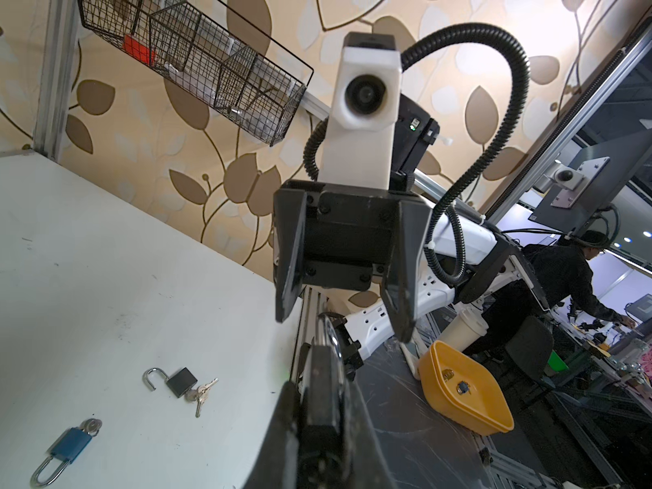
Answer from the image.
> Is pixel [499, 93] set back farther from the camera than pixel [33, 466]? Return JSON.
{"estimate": true}
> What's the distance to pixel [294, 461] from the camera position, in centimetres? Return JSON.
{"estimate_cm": 6.2}
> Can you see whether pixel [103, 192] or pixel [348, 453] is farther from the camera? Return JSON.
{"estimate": "pixel [103, 192]"}
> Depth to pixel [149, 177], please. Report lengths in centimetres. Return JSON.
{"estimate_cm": 70.6}
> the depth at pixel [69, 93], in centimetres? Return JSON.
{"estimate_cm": 63.3}
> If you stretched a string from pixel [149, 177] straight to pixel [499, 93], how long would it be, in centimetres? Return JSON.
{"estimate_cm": 86.4}
